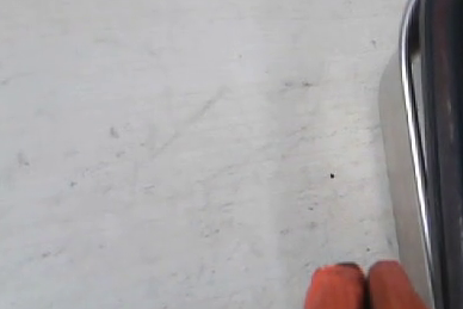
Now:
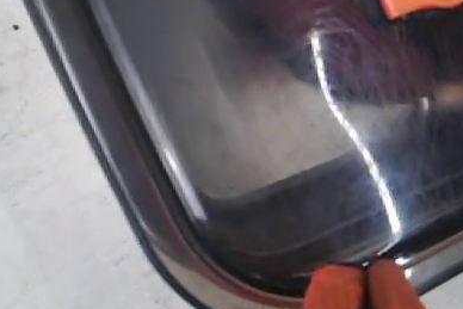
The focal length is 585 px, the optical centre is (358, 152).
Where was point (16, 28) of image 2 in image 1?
[332, 176]
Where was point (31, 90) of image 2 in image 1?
[333, 229]
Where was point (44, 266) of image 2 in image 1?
out of view
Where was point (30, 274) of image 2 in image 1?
out of view
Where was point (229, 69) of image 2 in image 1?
out of view
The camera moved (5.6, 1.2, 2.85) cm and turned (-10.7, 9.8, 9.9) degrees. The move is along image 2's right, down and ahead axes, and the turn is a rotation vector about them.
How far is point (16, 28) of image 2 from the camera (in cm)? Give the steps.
Same point in image 1: (332, 176)
Lens distortion: small
Without the rotation = (332, 176) rotated by (10.7, -9.8, -9.9) degrees = (225, 79)
Disparity in x = 225 - 16 = 209 px
Pixels from centre = 225 - 358 = -133 px
Depth = (focal length * move right - pixels from centre * move ahead) / disparity = (585 * 5.6 - (-133) * 2.85) / 209 = (3276 - (-379.05)) / 209 = 3655.05 / 209 = 17.5 cm
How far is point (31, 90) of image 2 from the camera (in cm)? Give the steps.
Same point in image 1: (333, 229)
Lens distortion: too large to triangulate
Estimated depth ≈ 18.1 cm
